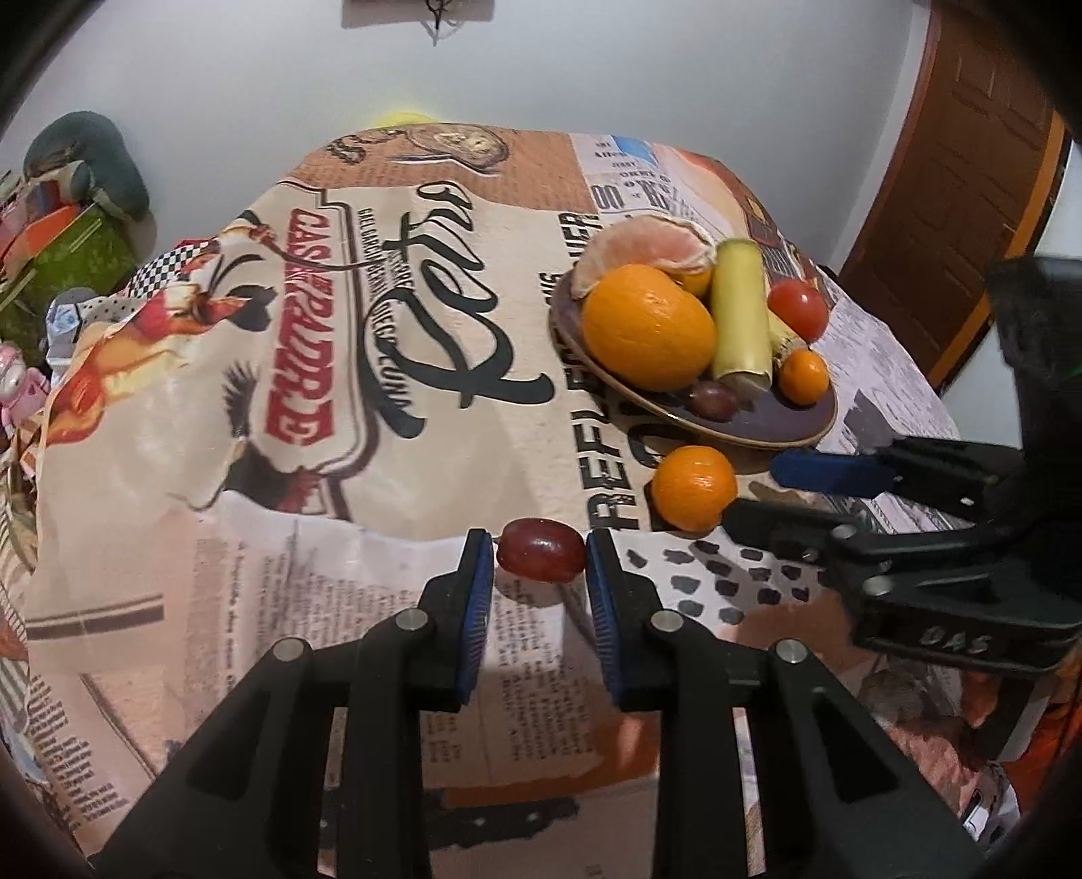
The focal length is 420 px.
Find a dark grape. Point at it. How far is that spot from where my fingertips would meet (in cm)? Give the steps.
Where the fingertips would meet: at (541, 544), depth ≈ 13.1 cm
Dark grape: at (546, 550), depth ≈ 11.6 cm
Ahead = object depth - fingertip depth = 11.6 - 13.1 = -1.5 cm
Right of the fingertips ≈ 0.2 cm
Down from the fingertips ≈ -0.2 cm
Total distance = √(ahead² + right² + down²) = √((-1.5)² + 0.2² + (-0.2)²) = 1.5 cm
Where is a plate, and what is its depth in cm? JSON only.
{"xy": [771, 422], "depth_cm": 20.8}
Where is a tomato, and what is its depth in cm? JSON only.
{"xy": [794, 300], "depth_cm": 23.8}
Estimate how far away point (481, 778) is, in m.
0.095
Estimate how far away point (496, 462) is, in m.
0.177
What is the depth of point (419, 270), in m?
0.247
